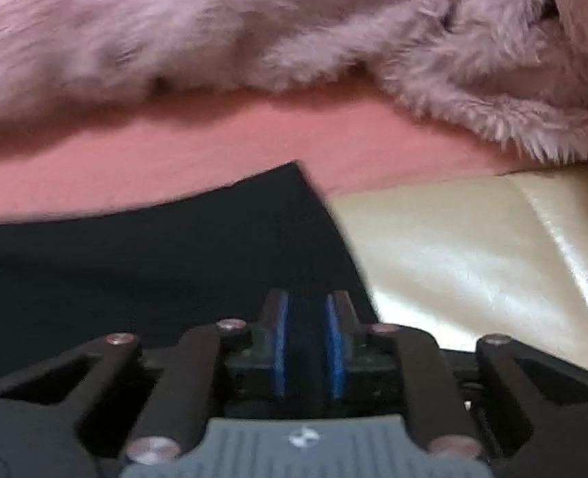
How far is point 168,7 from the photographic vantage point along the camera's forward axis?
0.834ft

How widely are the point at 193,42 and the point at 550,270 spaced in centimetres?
22.0

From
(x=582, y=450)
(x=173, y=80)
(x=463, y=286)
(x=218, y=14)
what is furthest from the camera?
(x=173, y=80)

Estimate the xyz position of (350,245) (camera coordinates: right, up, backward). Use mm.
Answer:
(26, -3, -232)

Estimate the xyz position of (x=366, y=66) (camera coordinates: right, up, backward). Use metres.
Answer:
(0.043, 0.101, -0.286)

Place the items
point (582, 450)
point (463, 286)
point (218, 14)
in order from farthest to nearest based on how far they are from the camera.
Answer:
point (218, 14)
point (463, 286)
point (582, 450)

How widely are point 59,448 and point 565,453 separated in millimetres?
64

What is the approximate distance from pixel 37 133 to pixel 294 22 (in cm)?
18.0

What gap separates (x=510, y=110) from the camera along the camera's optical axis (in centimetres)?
25.2

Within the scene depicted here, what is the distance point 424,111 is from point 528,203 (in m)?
0.080

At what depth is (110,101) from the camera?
0.962ft

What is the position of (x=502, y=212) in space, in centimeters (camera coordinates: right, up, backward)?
(10.7, 1.2, -24.6)

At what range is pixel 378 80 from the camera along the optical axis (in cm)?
28.3

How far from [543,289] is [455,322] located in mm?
47

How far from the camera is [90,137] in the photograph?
299mm

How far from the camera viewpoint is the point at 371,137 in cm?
28.1

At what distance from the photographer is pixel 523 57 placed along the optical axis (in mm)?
233

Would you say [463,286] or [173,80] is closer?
[463,286]

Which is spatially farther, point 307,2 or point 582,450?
point 307,2

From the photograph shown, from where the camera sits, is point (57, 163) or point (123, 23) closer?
point (123, 23)

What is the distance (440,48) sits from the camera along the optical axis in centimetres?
25.3

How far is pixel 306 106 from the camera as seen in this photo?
0.294 m

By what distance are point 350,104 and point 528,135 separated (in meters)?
0.105
